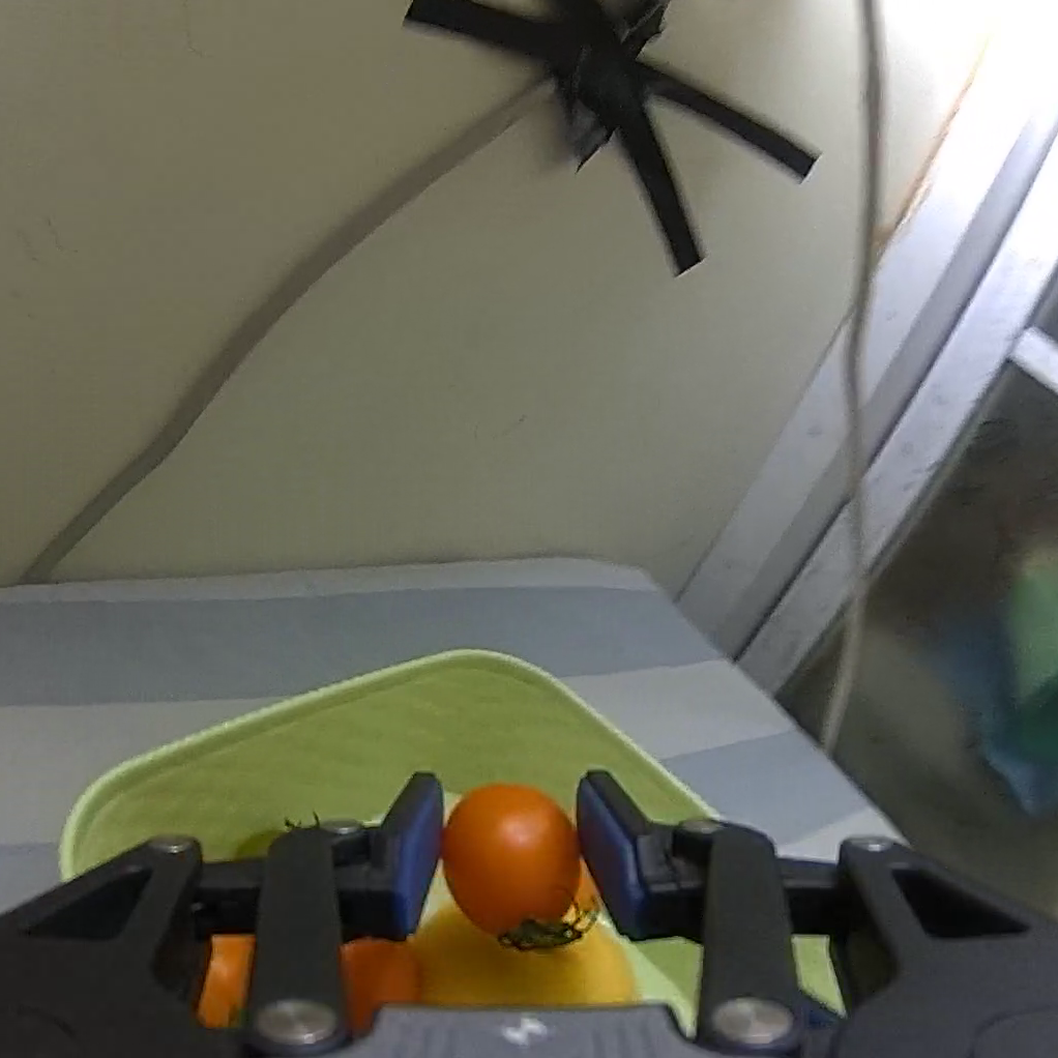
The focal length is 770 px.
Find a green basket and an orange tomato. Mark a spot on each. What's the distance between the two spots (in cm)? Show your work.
Green basket: at (472, 715), depth ~ 25.6 cm
Orange tomato: at (506, 842), depth ~ 13.9 cm
Difference across the image ~ 1.6 cm
Depth difference = 25.6 - 13.9 = 11.7 cm
Total distance = sqrt(difference across the image**2 + depth difference**2) = sqrt(1.6**2 + 11.7**2) = 11.8 cm
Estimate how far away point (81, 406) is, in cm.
24.4
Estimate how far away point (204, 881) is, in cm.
9.1
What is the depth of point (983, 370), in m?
0.401
